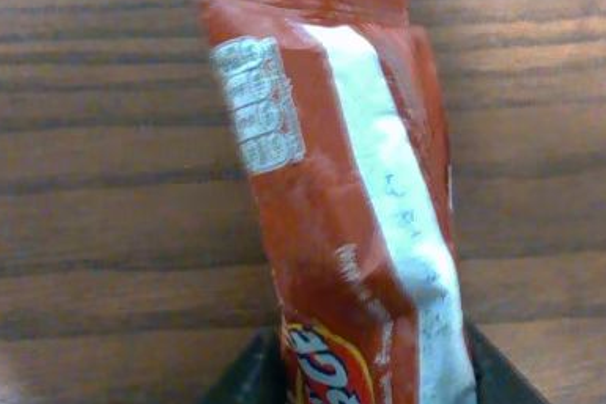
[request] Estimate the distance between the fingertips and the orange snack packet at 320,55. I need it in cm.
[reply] 5.8
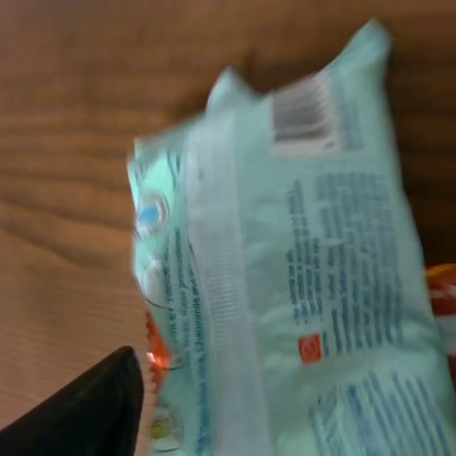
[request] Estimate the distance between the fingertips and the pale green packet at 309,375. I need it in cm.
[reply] 1.6
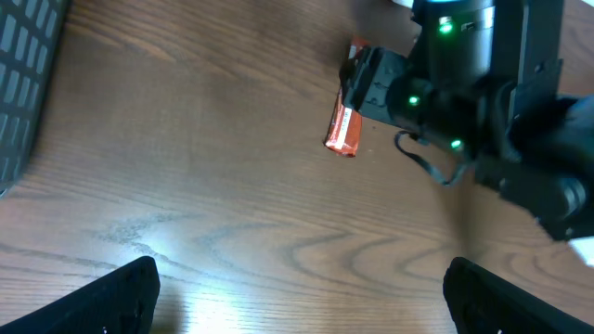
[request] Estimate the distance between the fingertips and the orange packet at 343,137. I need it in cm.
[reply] 36.0
